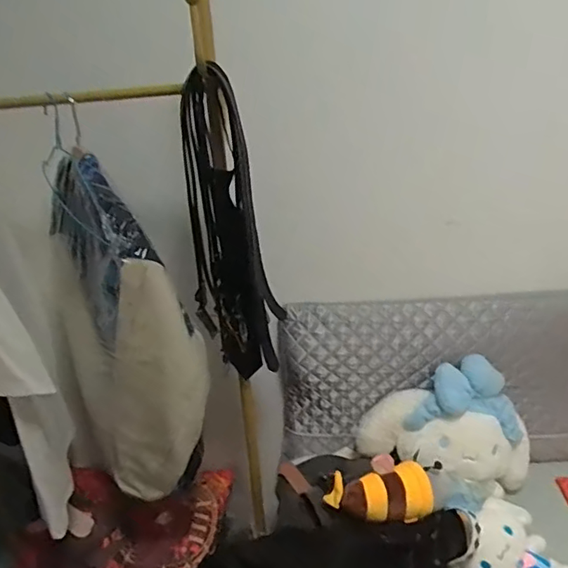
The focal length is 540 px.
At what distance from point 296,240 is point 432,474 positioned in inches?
22.34

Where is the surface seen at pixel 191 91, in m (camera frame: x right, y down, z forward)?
(-0.149, -0.310, 0.877)

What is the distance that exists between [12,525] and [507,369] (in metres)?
1.319

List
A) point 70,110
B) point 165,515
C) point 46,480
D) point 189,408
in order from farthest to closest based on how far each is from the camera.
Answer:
point 165,515
point 46,480
point 189,408
point 70,110

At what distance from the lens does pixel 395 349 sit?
132.0cm

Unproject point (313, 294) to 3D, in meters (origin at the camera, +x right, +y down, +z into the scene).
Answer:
(0.069, 0.024, 1.282)

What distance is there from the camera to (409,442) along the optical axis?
50.17 inches

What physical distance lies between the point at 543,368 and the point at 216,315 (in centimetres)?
86.8

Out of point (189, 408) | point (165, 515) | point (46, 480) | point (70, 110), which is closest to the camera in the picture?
point (70, 110)

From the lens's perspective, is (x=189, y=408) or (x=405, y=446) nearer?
(x=189, y=408)

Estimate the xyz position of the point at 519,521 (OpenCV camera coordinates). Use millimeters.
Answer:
(504, 509, 1165)

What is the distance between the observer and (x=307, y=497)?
121.8 cm

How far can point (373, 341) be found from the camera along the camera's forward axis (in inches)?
51.73

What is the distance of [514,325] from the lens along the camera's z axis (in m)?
1.328

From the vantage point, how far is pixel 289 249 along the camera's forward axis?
1.151 meters

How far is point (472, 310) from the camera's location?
4.260 ft

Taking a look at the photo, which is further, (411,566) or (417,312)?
(417,312)

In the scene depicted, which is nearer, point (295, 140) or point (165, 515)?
point (295, 140)

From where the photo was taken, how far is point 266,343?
1.072m

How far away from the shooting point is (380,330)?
1.338m

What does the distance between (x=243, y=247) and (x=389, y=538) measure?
2.182ft

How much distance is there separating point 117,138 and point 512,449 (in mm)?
1118

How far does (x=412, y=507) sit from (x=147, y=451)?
553 millimetres
